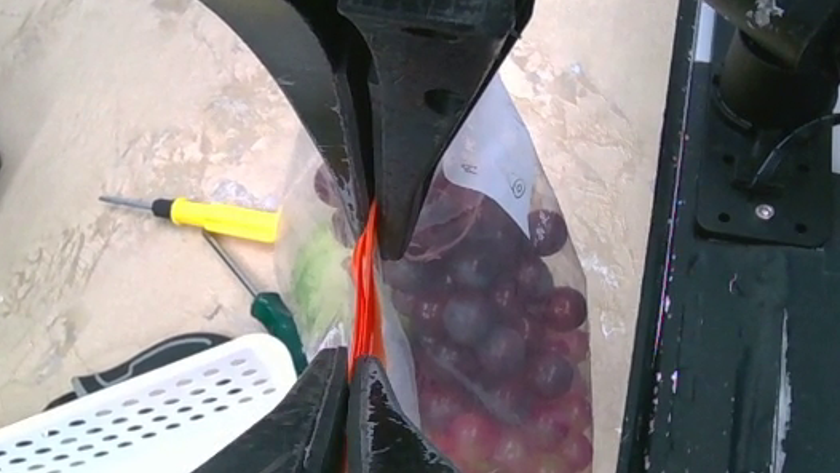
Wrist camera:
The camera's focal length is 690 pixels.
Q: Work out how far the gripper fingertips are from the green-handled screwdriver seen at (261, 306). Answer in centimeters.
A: The fingertips are 28.3 centimeters from the green-handled screwdriver seen at (261, 306).
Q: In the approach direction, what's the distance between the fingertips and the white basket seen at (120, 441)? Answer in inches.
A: The white basket seen at (120, 441) is 3.8 inches ahead.
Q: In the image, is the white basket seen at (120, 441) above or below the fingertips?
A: The white basket seen at (120, 441) appears below the fingertips in the image.
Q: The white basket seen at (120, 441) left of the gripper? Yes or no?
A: Yes
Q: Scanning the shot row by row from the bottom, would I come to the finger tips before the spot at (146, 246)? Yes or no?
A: Yes.
